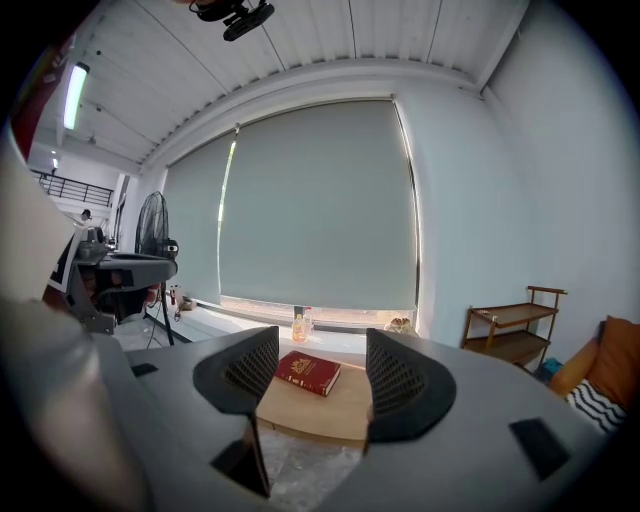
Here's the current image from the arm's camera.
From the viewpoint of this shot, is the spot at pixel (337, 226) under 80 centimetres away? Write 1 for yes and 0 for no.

0

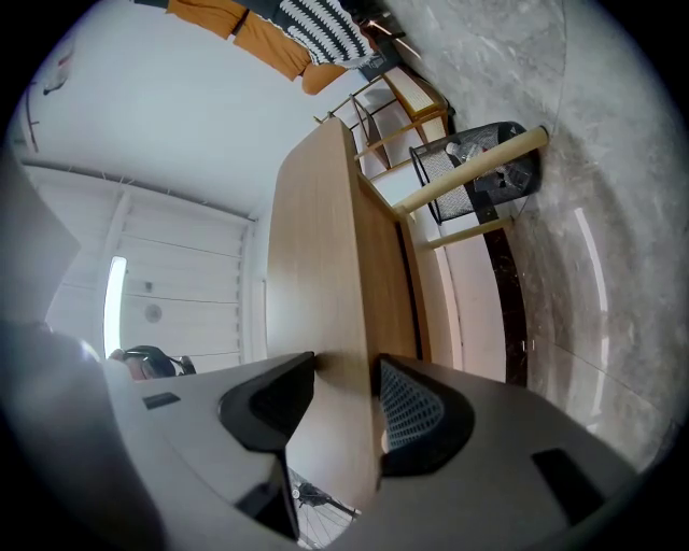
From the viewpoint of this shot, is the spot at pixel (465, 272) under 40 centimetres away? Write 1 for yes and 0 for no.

0

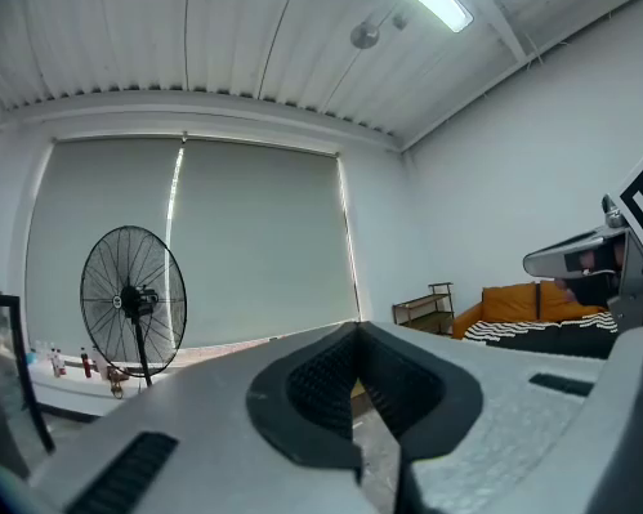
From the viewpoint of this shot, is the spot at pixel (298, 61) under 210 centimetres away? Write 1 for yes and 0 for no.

1

